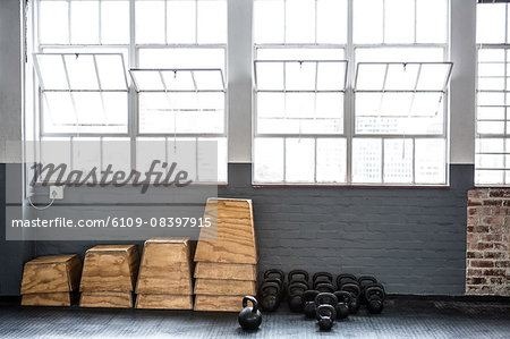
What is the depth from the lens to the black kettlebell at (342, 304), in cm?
399.2
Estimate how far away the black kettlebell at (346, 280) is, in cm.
447.3
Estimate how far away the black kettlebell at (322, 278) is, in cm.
444.1
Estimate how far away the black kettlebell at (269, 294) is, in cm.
416.0
